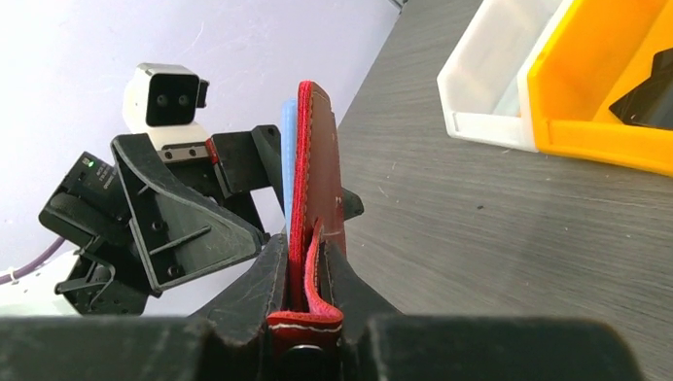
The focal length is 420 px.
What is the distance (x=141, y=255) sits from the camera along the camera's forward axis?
251mm

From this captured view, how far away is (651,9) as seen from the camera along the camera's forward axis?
36.0 centimetres

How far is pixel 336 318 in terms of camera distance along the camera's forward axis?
0.249ft

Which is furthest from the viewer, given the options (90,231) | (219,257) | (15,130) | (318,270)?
(15,130)

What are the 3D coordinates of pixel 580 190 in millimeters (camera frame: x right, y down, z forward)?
(195, 0, 347)

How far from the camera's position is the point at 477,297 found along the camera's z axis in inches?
14.67

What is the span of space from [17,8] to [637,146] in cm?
81.5

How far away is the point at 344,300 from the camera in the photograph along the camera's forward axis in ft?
0.287

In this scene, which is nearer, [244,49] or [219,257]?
[219,257]

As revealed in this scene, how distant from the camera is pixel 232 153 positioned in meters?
0.329

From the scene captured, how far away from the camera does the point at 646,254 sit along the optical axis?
0.285 meters

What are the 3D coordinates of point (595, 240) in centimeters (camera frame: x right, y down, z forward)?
(19.0, 3.7, 31.6)

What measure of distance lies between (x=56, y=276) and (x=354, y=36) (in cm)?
70.3

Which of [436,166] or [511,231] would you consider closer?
[511,231]

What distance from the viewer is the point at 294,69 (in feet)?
2.715

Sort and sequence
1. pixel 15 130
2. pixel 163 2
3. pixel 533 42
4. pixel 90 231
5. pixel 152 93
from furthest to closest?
pixel 163 2
pixel 15 130
pixel 533 42
pixel 90 231
pixel 152 93

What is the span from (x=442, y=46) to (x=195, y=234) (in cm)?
52.5

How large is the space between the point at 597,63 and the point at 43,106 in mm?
757

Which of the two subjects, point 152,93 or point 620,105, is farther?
point 620,105

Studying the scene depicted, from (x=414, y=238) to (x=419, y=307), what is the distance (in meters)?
0.085

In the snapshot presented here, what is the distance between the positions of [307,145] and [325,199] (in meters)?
0.021

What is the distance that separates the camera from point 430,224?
468 mm

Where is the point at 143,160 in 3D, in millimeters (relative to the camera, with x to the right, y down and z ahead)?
(-119, -18, 253)
